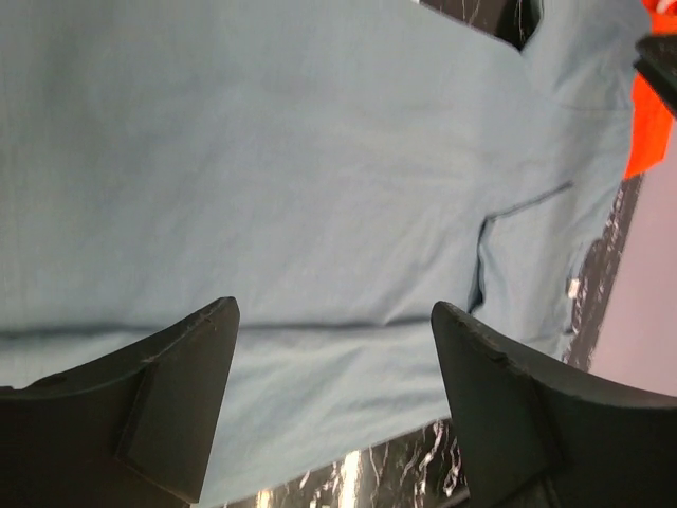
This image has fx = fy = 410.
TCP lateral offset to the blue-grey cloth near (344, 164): Right 0.4 cm
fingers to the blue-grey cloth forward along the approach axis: 15.8 cm
